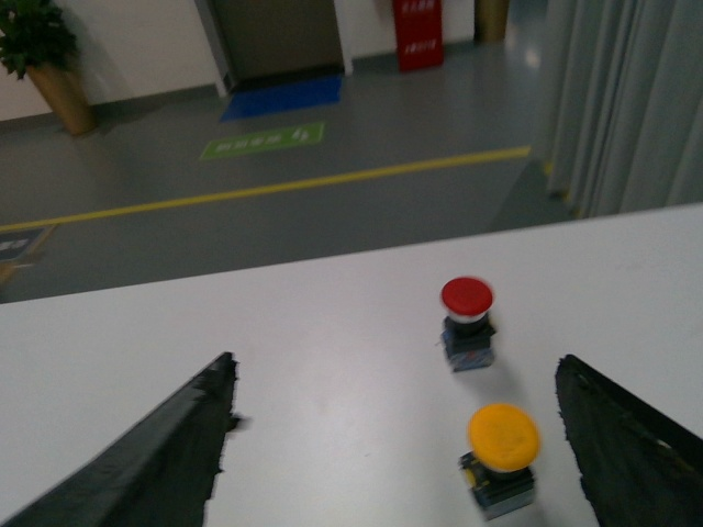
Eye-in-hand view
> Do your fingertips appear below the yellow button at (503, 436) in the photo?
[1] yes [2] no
[2]
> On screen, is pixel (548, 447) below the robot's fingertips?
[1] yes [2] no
[1]
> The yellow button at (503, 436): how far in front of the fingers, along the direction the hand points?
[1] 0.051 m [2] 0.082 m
[2]
